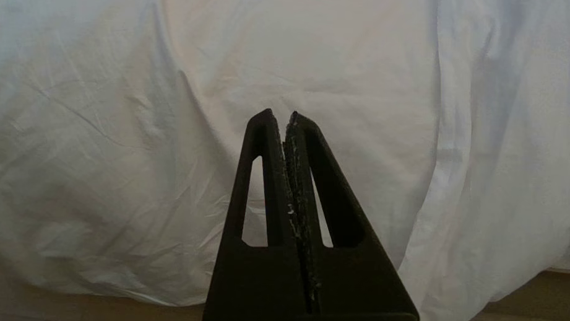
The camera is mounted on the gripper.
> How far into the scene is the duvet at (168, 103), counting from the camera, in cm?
~42.9 cm.
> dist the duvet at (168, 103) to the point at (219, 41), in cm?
~8.9 cm.
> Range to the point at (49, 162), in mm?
~463 mm.
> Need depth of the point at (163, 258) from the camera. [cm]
~50.9 cm.
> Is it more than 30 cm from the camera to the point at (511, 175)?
Yes.
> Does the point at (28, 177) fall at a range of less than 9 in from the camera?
No.
